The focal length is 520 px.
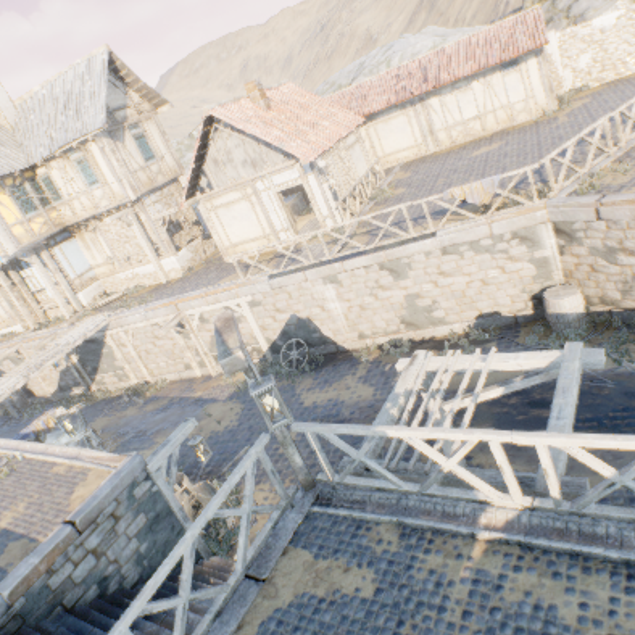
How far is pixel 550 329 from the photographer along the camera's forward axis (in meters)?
14.6

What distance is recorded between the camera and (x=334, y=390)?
16.3 m

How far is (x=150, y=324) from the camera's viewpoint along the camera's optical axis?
21.0m

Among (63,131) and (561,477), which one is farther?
(63,131)

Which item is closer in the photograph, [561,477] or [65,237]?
[561,477]

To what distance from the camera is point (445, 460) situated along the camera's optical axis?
6.15m

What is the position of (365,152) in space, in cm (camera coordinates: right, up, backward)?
(221, 772, -2360)

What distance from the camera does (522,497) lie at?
5.92 metres

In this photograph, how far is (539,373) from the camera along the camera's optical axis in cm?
897

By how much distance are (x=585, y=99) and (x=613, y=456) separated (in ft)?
64.0

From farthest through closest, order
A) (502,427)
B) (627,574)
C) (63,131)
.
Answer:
1. (63,131)
2. (502,427)
3. (627,574)

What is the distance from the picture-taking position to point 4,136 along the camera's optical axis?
23055mm

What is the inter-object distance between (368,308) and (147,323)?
30.5ft

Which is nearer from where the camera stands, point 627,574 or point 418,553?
point 627,574

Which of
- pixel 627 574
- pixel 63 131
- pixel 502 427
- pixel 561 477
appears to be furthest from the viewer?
pixel 63 131

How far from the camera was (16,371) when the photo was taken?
759 inches

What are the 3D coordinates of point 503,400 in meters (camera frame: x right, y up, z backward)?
(4.58, -2.01, -12.85)

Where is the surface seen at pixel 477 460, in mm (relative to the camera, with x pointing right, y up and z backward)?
(3514, -3095, -11504)

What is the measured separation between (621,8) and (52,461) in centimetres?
3054

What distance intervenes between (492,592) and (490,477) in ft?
5.94

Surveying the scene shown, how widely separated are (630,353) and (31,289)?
2556 centimetres

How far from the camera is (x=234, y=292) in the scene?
60.8 feet

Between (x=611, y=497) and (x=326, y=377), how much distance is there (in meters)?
9.27
